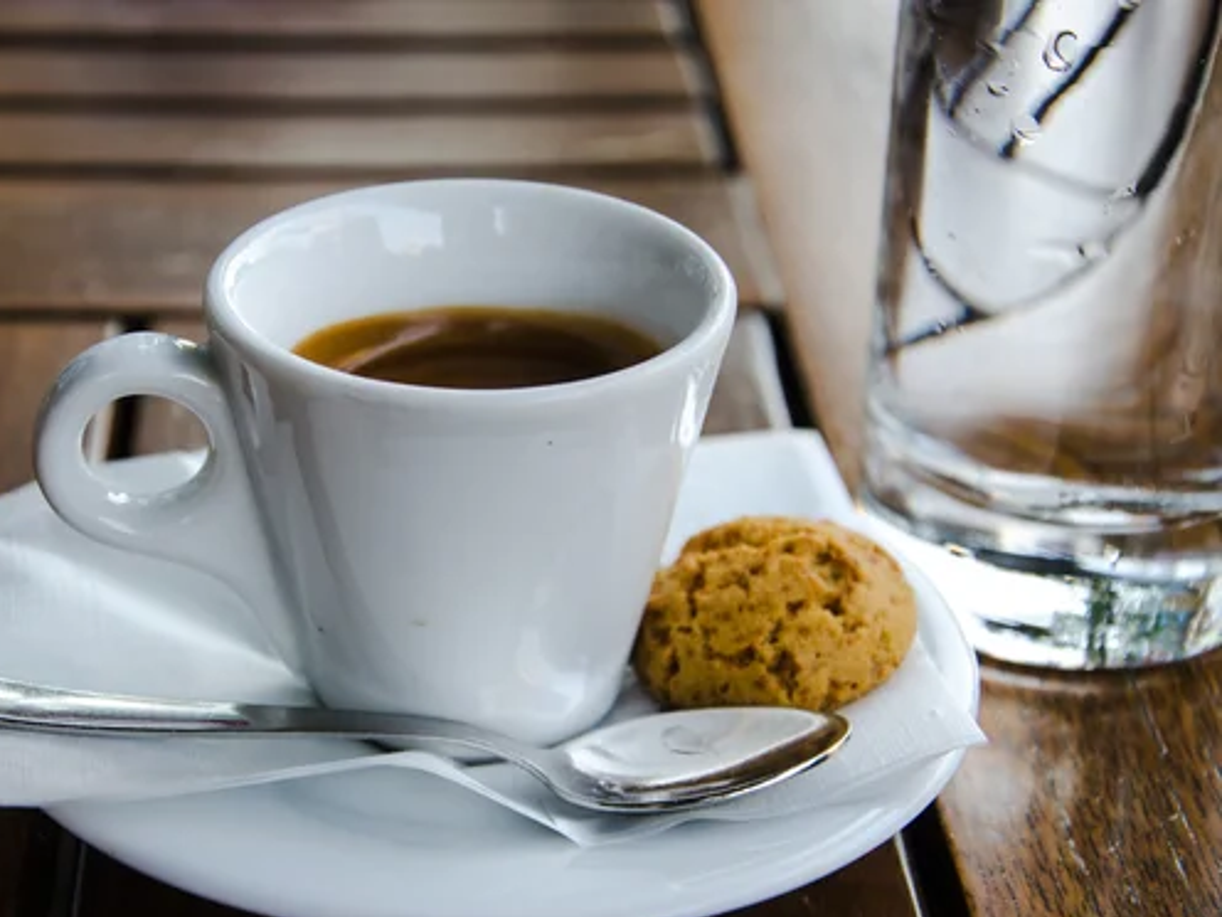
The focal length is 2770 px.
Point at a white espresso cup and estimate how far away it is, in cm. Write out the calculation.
Pixel: (422, 472)
Edges: (43, 486), (703, 417)
Size in the image = sqrt((703 - 43)^2 + (486 - 417)^2) = 664 px
True size: about 8.0 cm
Depth = focal length * true size / size in the image = 2770 * 8.0 / 664 = 33.4 cm
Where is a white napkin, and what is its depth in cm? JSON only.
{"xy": [210, 654], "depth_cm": 36.0}
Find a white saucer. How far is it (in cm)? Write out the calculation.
Pixel: (501, 854)
Edges: (94, 846), (974, 654)
Size in the image = sqrt((974 - 94)^2 + (846 - 654)^2) = 901 px
True size: about 10.3 cm
Depth = focal length * true size / size in the image = 2770 * 10.3 / 901 = 31.7 cm
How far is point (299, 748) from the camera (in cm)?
33.9
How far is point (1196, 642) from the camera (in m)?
0.379
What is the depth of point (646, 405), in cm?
32.0
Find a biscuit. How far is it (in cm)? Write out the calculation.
Pixel: (774, 617)
Edges: (636, 639), (912, 600)
Size in the image = sqrt((912 - 636)^2 + (639 - 600)^2) = 279 px
True size: about 3.5 cm
Depth = focal length * true size / size in the image = 2770 * 3.5 / 279 = 34.7 cm
